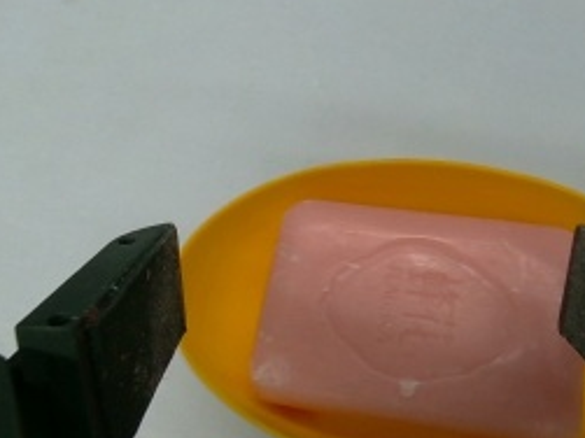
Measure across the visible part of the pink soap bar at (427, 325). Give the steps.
Physical size ≈ 4.8 cm
Edges: (411, 420), (447, 215)
Size in pixels = √((447 - 411)² + (420 - 215)²) = 208 px
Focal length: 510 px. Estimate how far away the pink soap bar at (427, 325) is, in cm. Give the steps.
Depth = focal length × physical size / size in pixels = 510 × 4.8 / 208 = 11.8 cm
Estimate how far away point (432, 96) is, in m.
0.200
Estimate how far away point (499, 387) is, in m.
0.109
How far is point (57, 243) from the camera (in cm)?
20.8
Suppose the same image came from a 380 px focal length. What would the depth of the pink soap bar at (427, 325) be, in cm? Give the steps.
Depth = focal length × physical size / size in pixels = 380 × 4.8 / 208 = 8.8 cm
